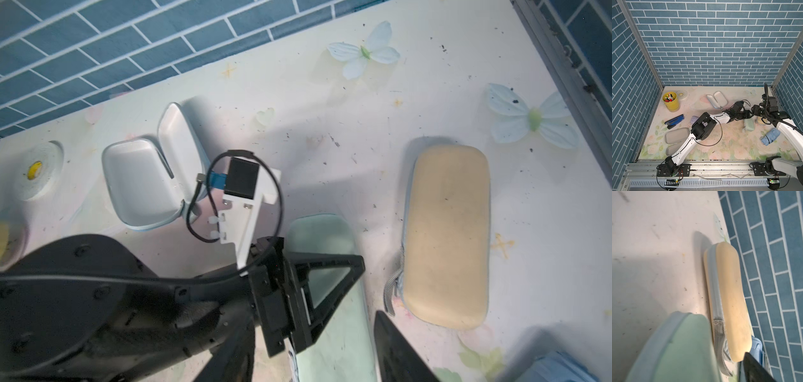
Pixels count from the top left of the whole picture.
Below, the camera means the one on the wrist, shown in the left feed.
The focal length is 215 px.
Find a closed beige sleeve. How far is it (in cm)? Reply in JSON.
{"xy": [447, 231], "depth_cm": 21.5}
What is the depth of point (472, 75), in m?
0.301
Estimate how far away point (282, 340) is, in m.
0.149
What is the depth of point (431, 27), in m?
0.339
